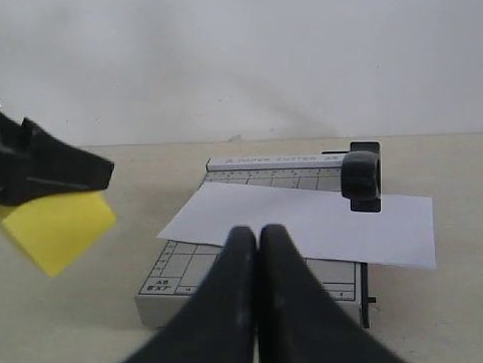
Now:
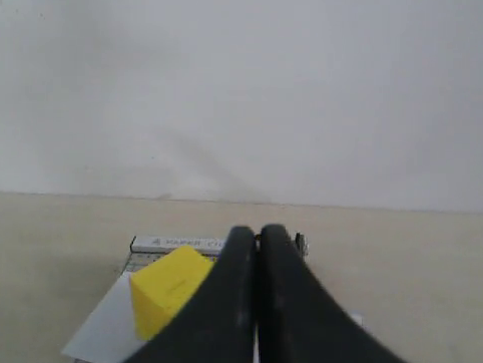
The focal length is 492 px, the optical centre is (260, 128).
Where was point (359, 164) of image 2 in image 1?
[422, 86]
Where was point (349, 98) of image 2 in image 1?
[407, 17]
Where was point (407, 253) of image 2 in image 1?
[478, 163]
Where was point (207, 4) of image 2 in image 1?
out of view
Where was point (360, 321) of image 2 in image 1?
[431, 216]
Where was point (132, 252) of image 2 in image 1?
[208, 171]
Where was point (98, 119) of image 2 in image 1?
[170, 66]
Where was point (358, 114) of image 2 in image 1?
[417, 33]
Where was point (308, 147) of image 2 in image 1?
[369, 74]
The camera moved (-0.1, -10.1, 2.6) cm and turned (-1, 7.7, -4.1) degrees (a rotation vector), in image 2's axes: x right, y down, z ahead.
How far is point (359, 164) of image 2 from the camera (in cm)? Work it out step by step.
Same point in image 1: (422, 86)
Lens distortion: small
Corrected for the turn = (422, 86) rotated by (1, -7.7, 4.1) degrees = (354, 88)
Disparity in y = 88 - 164 = -76 px
Pixels from centre = 88 - 128 = -40 px
Depth = (focal length * move down - pixels from centre * move ahead) / disparity = (492 * (-10.1) - (-40) * 2.6) / (-76) = (-4969.2 - (-104)) / (-76) = -4865.2 / (-76) = 64.0 cm
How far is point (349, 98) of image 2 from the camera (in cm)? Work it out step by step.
Same point in image 1: (407, 17)
Lens distortion: small
Corrected for the turn = (407, 17) rotated by (1, -7.7, 4.1) degrees = (345, 20)
Disparity in y = 20 - 98 = -78 px
Pixels from centre = 20 - 128 = -108 px
Depth = (focal length * move down - pixels from centre * move ahead) / disparity = (492 * (-10.1) - (-108) * 2.6) / (-78) = (-4969.2 - (-280.8)) / (-78) = -4688.4 / (-78) = 60.1 cm
